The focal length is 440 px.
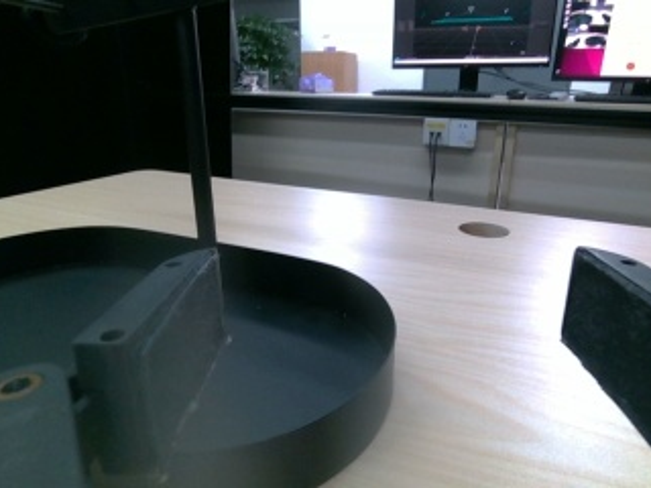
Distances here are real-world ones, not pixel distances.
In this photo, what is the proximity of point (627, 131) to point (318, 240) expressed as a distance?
115.5 centimetres

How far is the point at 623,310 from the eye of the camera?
7.8cm

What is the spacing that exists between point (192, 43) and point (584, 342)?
0.829ft

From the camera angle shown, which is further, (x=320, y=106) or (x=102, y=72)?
(x=320, y=106)

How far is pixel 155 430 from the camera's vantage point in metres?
0.07

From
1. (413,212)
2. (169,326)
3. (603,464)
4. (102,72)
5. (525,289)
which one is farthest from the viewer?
(102,72)

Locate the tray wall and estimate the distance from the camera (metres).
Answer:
(332, 391), 0.201 metres

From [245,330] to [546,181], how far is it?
1293 millimetres

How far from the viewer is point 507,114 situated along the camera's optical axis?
4.233ft

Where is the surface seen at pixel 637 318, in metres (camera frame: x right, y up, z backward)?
(0.056, -0.013, -0.075)

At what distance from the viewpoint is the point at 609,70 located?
139.7 centimetres

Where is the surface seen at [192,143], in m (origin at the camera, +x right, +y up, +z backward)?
(-0.080, 0.061, -0.272)

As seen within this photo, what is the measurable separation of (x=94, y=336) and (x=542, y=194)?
1.45 meters

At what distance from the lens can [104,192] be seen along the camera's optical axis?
24.51 inches

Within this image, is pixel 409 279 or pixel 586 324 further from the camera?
pixel 409 279

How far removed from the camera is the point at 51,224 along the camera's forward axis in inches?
19.01

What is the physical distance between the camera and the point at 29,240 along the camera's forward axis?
32.9 cm

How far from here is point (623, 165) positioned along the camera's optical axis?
117.7 centimetres
